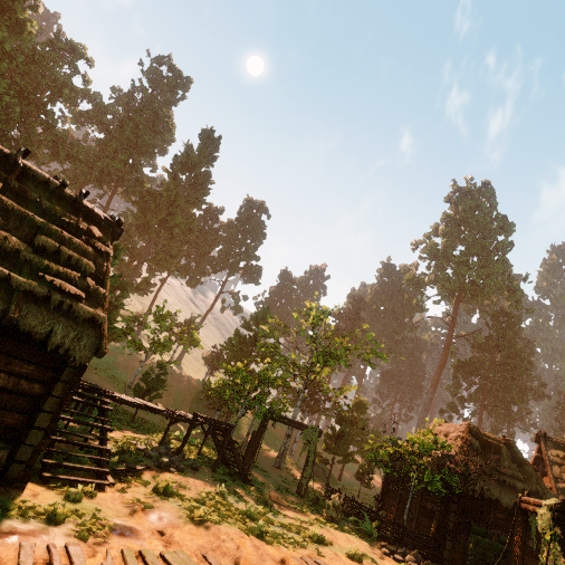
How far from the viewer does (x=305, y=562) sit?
9.17 m

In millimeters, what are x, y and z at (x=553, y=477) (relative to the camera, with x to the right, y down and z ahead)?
(15246, 10958, 18571)

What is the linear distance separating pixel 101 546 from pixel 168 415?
745 centimetres

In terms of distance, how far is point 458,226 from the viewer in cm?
6046

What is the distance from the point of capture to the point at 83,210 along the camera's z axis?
12910 millimetres

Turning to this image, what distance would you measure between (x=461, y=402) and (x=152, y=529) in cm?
5058

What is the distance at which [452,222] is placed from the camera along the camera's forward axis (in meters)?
63.5

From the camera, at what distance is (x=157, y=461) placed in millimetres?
12598

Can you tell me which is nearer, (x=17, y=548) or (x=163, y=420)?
(x=17, y=548)

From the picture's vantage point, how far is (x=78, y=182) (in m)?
45.9

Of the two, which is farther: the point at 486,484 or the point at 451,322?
the point at 451,322

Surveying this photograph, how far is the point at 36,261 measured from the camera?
31.6ft

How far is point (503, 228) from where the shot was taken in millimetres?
57551

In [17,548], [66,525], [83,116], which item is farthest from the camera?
[83,116]

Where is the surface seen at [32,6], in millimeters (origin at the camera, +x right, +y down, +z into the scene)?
(-20939, -23344, 32903)

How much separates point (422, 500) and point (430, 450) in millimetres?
4099

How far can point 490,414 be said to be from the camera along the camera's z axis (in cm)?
5235

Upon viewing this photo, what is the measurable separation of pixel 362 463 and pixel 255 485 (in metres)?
15.9

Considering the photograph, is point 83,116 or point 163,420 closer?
point 163,420

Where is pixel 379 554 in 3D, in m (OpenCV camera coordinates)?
(3.58, 10.01, 12.55)

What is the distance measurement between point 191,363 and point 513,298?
5468 centimetres

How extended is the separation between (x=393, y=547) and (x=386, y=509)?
7.15 metres

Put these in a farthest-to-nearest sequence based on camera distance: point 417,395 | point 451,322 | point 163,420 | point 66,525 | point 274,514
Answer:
point 417,395 > point 451,322 > point 163,420 > point 274,514 > point 66,525
